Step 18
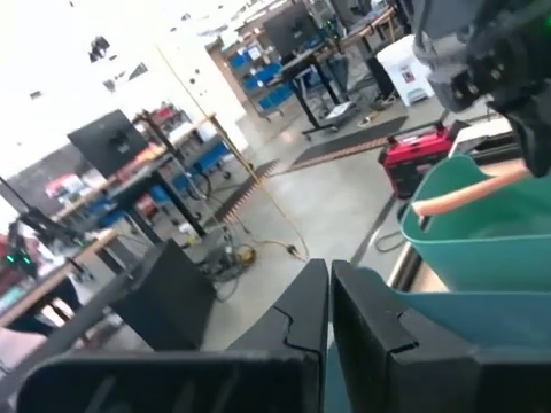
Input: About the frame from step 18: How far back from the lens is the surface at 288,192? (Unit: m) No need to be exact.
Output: 3.8
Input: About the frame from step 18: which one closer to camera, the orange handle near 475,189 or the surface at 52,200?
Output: orange handle near 475,189
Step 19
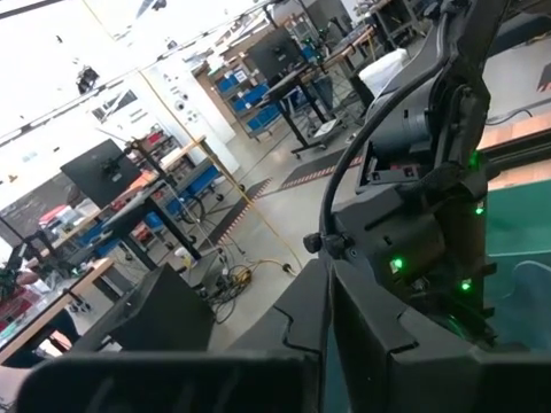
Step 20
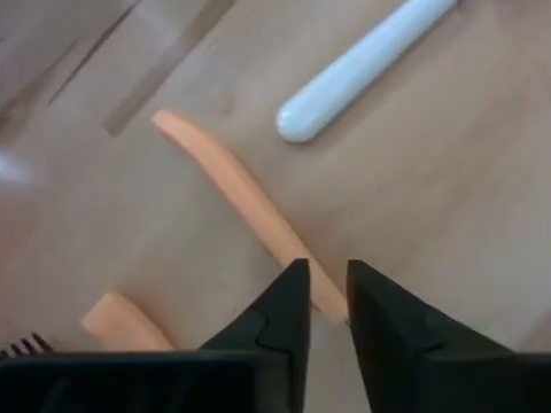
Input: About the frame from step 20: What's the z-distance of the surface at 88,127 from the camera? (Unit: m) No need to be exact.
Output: 0.2
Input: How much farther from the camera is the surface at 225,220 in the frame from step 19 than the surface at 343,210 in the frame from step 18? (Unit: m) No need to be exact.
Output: 1.7
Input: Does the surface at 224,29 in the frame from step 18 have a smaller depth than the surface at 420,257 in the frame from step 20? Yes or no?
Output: no
